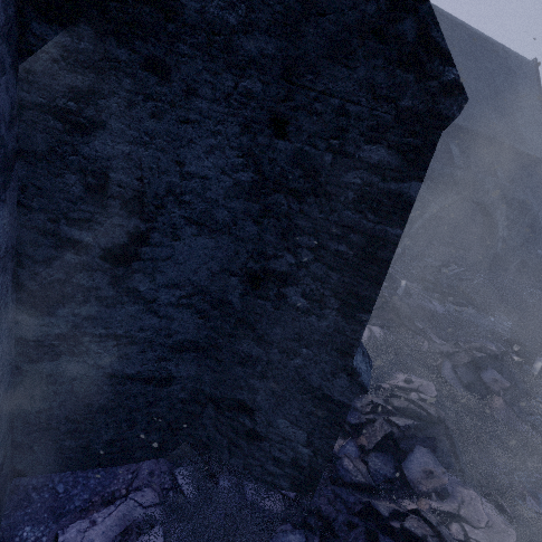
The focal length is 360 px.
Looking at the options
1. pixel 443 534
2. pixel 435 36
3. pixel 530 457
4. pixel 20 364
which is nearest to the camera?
pixel 435 36

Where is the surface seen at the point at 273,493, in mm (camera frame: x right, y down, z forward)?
(25, 2731, 4544)

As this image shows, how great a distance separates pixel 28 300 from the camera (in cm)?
324

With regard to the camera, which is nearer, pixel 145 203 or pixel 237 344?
pixel 145 203

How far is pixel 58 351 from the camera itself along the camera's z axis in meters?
3.57

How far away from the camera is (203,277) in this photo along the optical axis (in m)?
3.73

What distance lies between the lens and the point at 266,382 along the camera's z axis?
4.09 meters

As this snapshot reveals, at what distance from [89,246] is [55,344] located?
1108 millimetres

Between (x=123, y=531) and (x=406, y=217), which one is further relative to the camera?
(x=123, y=531)

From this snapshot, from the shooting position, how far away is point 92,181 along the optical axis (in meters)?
2.95

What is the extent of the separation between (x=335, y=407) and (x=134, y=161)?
125 inches

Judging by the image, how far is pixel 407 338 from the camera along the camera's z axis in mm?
9302

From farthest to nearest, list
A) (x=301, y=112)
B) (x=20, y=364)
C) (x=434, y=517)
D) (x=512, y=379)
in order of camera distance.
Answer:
1. (x=512, y=379)
2. (x=434, y=517)
3. (x=20, y=364)
4. (x=301, y=112)

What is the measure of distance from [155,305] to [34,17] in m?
2.51

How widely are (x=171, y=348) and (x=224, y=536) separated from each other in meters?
1.96

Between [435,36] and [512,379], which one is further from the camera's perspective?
[512,379]

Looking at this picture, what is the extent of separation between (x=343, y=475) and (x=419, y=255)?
14786 mm

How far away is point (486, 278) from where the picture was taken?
19.0m

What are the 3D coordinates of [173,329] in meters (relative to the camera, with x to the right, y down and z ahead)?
(-1.05, 0.62, 3.90)

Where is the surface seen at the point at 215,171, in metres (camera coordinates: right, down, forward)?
(-0.52, -0.92, 3.25)

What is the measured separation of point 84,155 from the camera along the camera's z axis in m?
2.84

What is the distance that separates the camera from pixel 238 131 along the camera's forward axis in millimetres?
3154

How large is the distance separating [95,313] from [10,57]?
2.20 m
